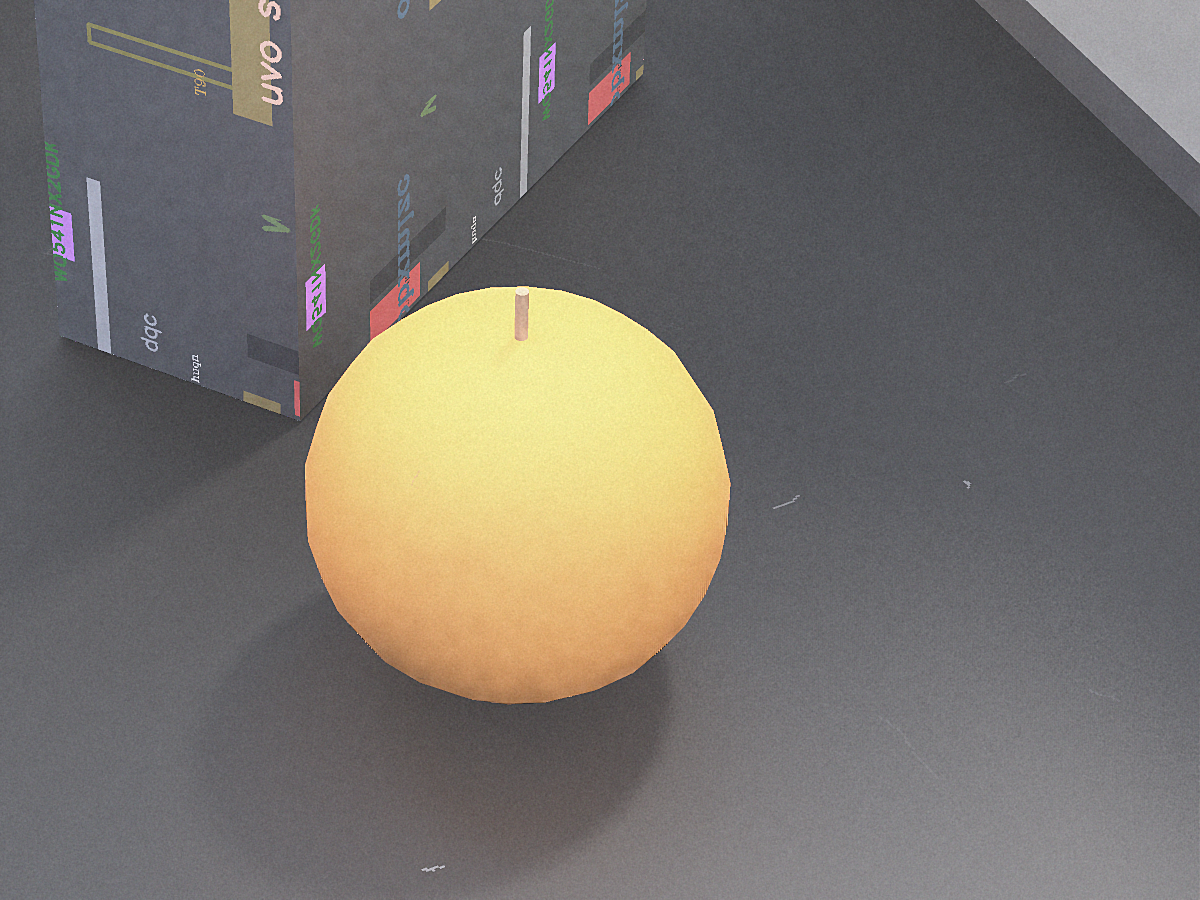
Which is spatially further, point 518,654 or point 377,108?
point 377,108

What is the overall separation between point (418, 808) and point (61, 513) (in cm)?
11.2

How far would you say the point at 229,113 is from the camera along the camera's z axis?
0.69 metres

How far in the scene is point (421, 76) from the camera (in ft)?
2.40

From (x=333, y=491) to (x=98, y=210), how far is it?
12.1 cm

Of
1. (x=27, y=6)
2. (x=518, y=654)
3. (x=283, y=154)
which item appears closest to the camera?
(x=518, y=654)

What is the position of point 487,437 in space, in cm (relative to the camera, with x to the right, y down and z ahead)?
(-2.0, -0.2, 61.8)

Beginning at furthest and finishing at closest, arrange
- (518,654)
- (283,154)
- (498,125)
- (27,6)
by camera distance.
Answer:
1. (27,6)
2. (498,125)
3. (283,154)
4. (518,654)

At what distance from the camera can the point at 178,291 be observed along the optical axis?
2.380ft

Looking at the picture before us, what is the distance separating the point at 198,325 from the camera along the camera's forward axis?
728 millimetres

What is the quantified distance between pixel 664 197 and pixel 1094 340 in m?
0.11

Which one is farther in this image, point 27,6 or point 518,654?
point 27,6

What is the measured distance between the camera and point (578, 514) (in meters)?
0.62

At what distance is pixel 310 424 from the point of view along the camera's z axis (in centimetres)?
73.0

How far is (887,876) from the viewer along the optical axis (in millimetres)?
631

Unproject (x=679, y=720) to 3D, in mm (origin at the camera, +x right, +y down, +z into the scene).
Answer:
(15, 52, 662)

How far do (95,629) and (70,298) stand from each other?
0.10m

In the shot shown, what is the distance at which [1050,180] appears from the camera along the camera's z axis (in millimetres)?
813

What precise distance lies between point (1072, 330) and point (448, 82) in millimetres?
148

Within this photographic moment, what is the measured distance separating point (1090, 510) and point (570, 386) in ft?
0.47

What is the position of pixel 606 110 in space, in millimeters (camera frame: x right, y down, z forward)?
(2, -81, 829)

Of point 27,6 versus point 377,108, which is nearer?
point 377,108

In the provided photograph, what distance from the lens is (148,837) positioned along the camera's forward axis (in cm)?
63.2
